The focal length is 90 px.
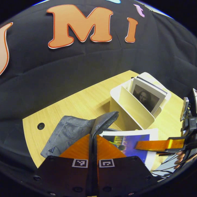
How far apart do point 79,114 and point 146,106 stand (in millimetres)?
378

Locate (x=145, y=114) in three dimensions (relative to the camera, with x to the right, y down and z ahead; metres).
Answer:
(0.216, 0.079, 0.356)

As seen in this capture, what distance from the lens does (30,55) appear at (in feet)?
0.811

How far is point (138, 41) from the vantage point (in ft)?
1.920

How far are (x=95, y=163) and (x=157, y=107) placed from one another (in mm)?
372

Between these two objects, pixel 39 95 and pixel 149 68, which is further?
pixel 149 68

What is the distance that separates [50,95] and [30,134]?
0.320m

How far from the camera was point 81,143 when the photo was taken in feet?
0.329

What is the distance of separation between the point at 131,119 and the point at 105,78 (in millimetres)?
535

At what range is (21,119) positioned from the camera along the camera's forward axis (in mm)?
431

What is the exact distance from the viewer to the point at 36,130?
40.6cm

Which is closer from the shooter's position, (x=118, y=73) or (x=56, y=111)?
(x=56, y=111)

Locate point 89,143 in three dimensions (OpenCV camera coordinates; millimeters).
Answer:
(-11, 66, 100)

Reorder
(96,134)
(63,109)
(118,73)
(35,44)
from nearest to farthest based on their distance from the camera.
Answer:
(96,134) → (35,44) → (63,109) → (118,73)

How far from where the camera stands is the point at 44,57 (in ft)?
0.999

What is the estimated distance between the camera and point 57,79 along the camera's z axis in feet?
1.473

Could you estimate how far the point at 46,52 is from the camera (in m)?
0.292
